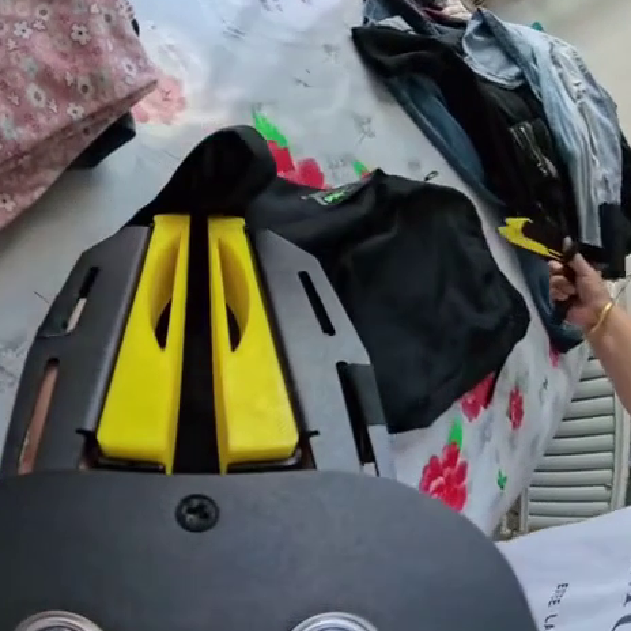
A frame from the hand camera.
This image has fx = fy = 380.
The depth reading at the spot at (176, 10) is thirty-three centimetres.
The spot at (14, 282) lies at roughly twenty-one centimetres from the camera.
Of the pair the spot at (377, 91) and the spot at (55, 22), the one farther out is the spot at (377, 91).
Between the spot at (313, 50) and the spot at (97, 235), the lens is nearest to the spot at (97, 235).
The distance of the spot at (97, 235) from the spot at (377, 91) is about fifty-two centimetres.
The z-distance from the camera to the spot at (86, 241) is twenty-four centimetres.
